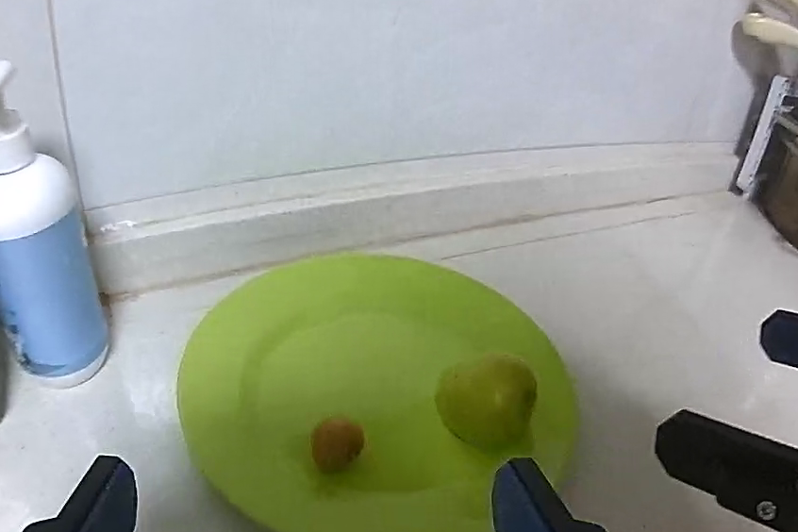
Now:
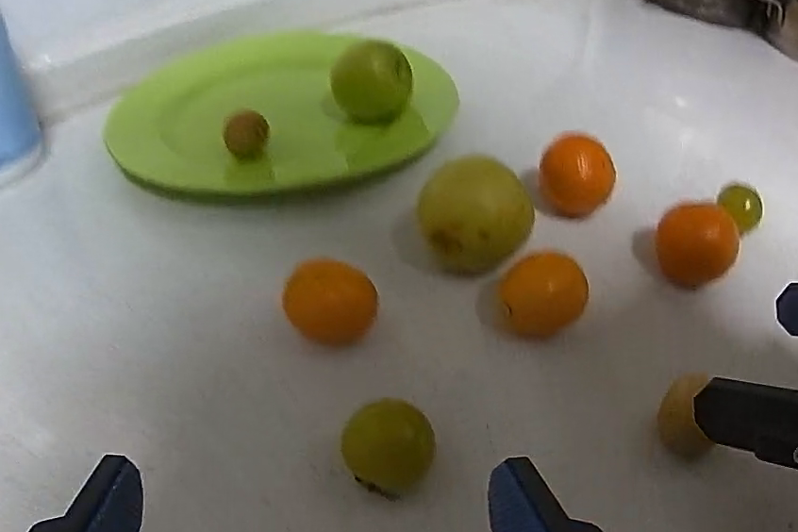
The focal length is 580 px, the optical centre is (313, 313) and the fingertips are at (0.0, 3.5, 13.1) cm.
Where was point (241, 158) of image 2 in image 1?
[327, 472]
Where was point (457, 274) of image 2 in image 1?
out of view
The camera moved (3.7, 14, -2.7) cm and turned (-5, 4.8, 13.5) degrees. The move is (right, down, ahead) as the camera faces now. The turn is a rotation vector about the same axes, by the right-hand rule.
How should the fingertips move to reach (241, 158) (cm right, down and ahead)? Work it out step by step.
In image 1: (327, 472)
Lens distortion: small
Corrected for the turn = (327, 472) rotated by (5, -4.8, -13.5) degrees = (309, 417)
Disparity in y = 417 - 158 = 259 px
Pixels from centre = 417 - 313 = 104 px
Depth = (focal length * move down - pixels from centre * move ahead) / disparity = (580 * 14 - 104 * (-2.7)) / 259 = (8120 - (-280.8)) / 259 = 8400.8 / 259 = 32.4 cm
Right of the camera ≈ -4.1 cm
Down from the camera ≈ -8.9 cm
From the fingertips = (right, down, depth) - fingertips = (-4.1, -8.9, 32.4) - (0.0, 3.5, 13.1) = (-4.1, -12.4, 19.3) cm
Between the fingers? no
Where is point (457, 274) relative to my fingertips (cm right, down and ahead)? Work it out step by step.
In image 1: out of view, so can't triangulate
Depth by eye ≈ 25.0 cm
Right of the camera ≈ 6.4 cm
Down from the camera ≈ -1.7 cm
From the fingertips = (right, down, depth) - fingertips = (6.4, -1.7, 25.0) - (0.0, 3.5, 13.1) = (6.4, -5.2, 11.9) cm
Between the fingers? no
